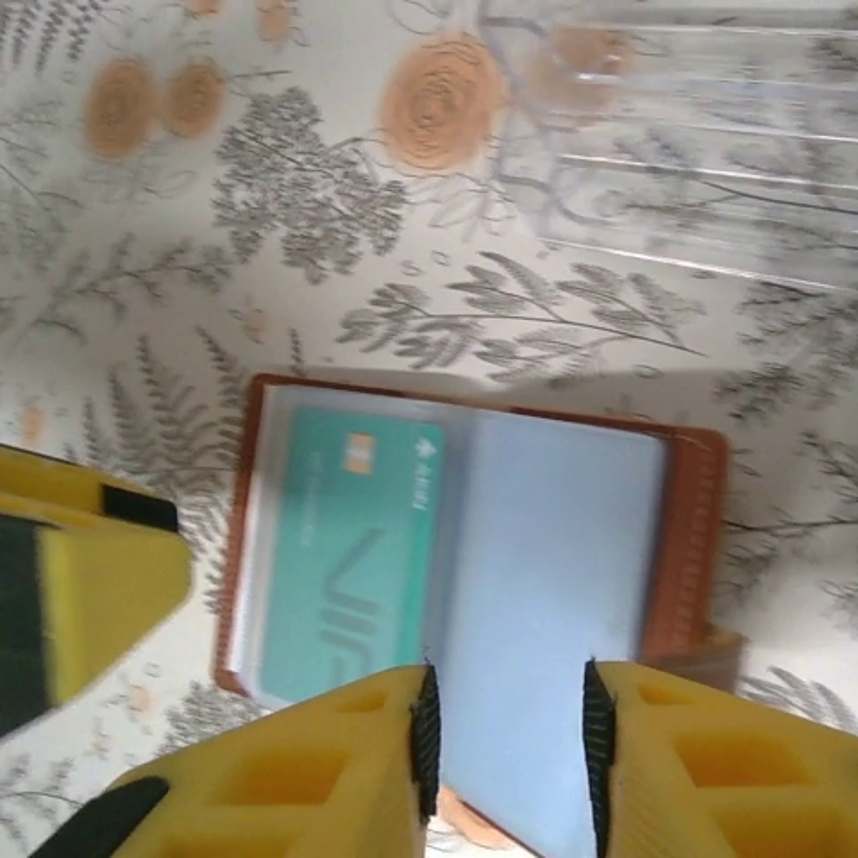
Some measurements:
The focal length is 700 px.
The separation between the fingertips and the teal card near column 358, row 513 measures 11.2 centimeters.
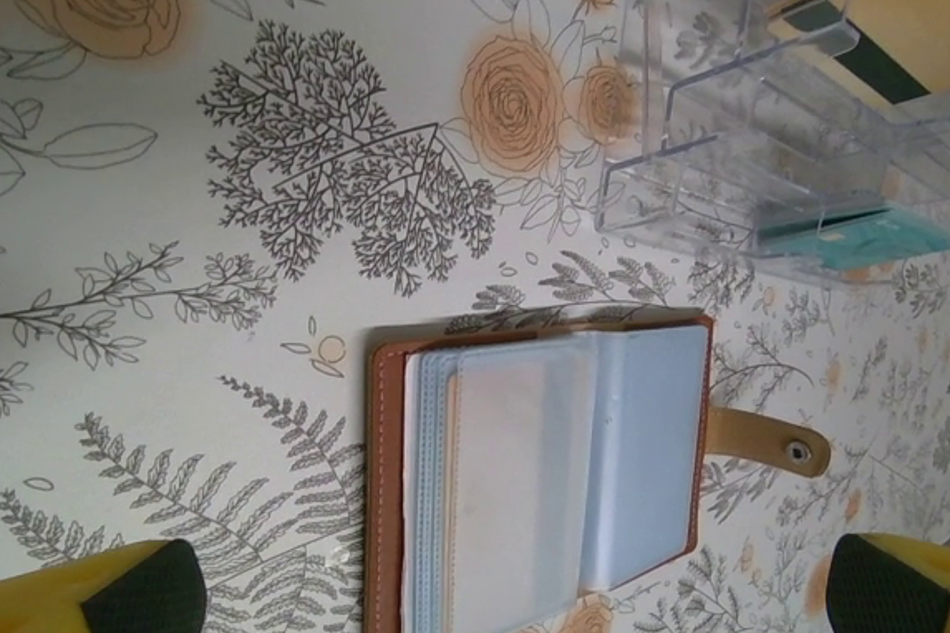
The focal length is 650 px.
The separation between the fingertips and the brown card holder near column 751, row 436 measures 21.2 centimeters.
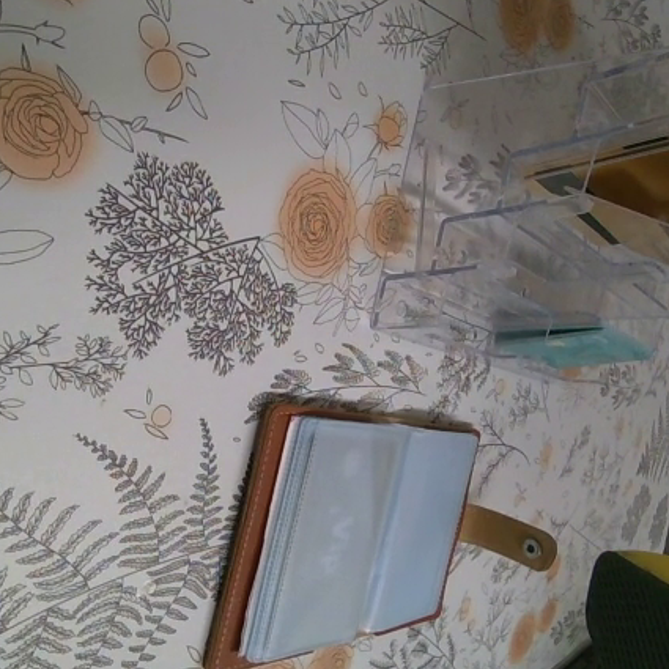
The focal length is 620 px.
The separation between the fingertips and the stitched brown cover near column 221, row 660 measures 15.2 centimeters.
